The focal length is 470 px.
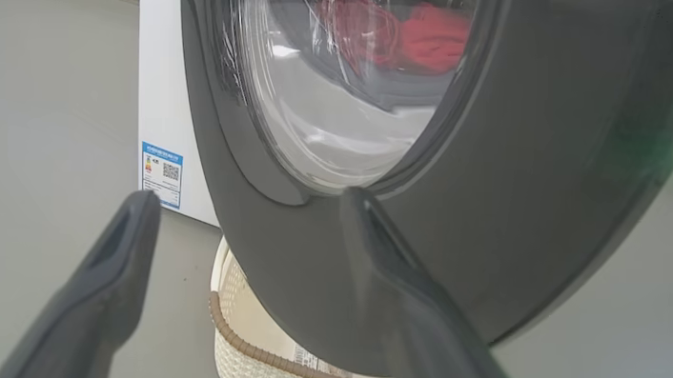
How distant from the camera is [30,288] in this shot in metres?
0.573

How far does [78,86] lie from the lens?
3.080 ft

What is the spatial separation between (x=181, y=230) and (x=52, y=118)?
0.392 meters

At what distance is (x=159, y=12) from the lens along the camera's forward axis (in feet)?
1.720

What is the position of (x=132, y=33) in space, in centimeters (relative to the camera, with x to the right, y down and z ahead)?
(-55.8, -42.8, 118.7)

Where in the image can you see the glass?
(402, 37)

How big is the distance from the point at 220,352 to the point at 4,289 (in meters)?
0.322

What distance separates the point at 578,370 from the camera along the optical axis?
2.458 ft

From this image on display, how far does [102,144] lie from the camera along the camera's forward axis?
818 millimetres

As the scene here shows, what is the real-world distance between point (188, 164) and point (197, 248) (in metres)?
0.141

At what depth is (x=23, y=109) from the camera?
830 mm

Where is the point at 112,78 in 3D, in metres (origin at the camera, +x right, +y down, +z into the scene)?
(-0.513, -0.254, 0.996)

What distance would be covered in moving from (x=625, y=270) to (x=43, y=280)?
99.8 centimetres

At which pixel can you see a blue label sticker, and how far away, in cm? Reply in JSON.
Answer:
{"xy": [162, 174], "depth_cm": 67.7}

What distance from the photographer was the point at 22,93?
0.867 metres

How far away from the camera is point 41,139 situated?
0.786 m
